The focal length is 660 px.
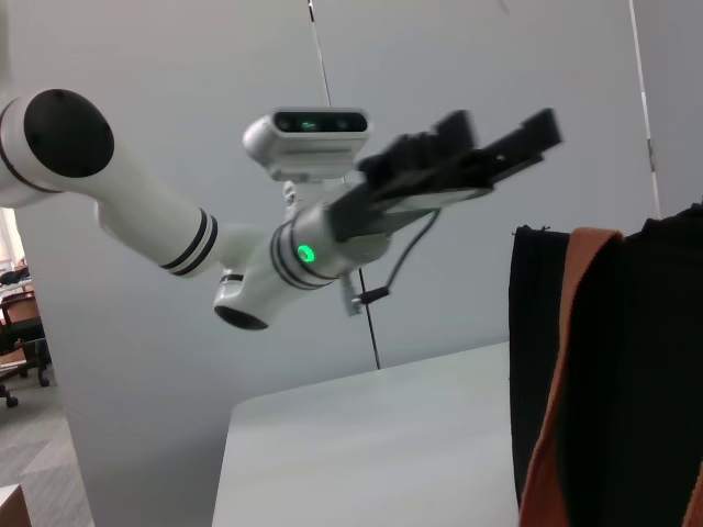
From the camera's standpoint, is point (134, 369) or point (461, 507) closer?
point (461, 507)

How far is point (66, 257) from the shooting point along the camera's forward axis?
0.794 meters

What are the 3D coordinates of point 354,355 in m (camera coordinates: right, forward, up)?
(-0.006, 0.857, -0.117)

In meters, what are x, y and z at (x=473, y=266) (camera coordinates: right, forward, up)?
(0.149, 0.861, -0.001)

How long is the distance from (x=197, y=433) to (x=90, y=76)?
447 mm

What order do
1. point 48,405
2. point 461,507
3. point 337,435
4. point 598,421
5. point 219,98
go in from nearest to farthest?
point 598,421 → point 461,507 → point 337,435 → point 219,98 → point 48,405

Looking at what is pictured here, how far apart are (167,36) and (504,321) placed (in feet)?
1.783

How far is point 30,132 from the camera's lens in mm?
408

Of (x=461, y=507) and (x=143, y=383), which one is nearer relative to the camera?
(x=461, y=507)

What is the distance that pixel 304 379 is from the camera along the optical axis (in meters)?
0.853

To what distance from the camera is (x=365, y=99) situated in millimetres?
812

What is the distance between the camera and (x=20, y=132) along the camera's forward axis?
1.338ft

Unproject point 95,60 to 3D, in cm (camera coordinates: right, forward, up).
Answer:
(-30.1, 76.7, 23.3)

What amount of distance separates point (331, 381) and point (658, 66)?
0.567 m

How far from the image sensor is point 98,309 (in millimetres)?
806

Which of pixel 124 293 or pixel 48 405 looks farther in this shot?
pixel 48 405

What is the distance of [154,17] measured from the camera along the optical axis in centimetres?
76.9

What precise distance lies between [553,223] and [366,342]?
0.287 metres

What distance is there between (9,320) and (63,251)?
3205 mm

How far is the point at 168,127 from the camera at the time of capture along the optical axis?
78.7cm

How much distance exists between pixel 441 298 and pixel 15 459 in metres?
2.257

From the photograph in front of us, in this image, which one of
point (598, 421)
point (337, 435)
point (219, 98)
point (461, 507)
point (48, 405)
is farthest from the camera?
point (48, 405)

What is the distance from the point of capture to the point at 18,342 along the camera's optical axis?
11.826ft
